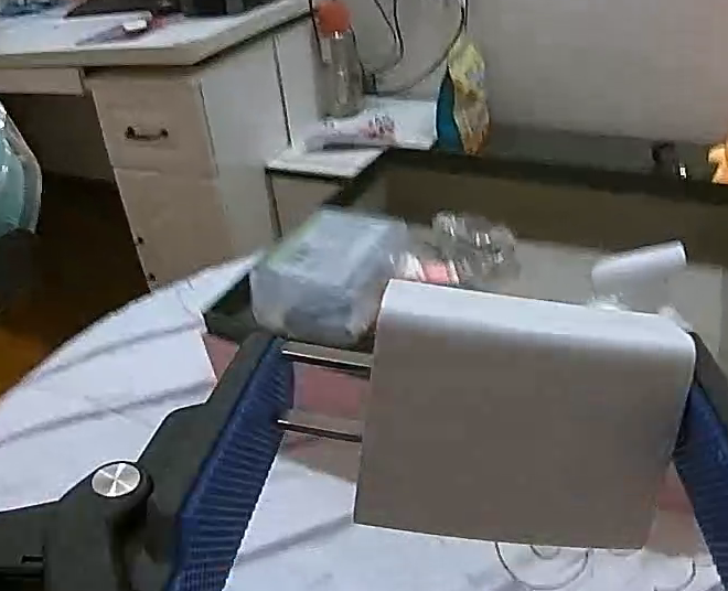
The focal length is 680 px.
From the camera, how far is pixel x=662, y=560? Tell me briefly. Close to 25.7 centimeters.
Can you tell how much farther the camera is from pixel x=696, y=279 than from pixel x=491, y=490? Answer in a sentence. Pixel x=696, y=279 is 31.2 centimeters farther back.
How far into the scene is pixel x=447, y=212, counting from the camera? Tell me briefly. 50.8 centimeters or so.
Which of pixel x=330, y=341 and pixel x=70, y=135 is the camera farther from? Tell me briefly. Looks like pixel x=70, y=135.
At what distance from the camera does pixel x=229, y=196 appear? Tell me briefly. Depth: 128.4 centimeters.
How distant is pixel x=447, y=212 from pixel x=662, y=560? Tell me briefly. About 31.5 centimeters.
Roughly how far is pixel x=70, y=135 from pixel x=330, y=341 in the actual scene? Tell me briefly. About 232.2 centimeters.
